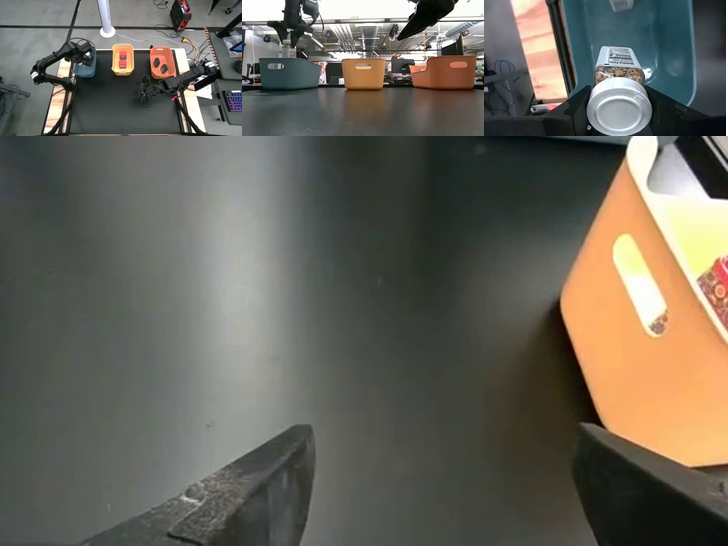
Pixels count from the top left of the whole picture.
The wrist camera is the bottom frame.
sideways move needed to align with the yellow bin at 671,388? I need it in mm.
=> 118 mm to the right to line up with the yellow bin at 671,388.
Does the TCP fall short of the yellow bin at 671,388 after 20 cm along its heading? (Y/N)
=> N
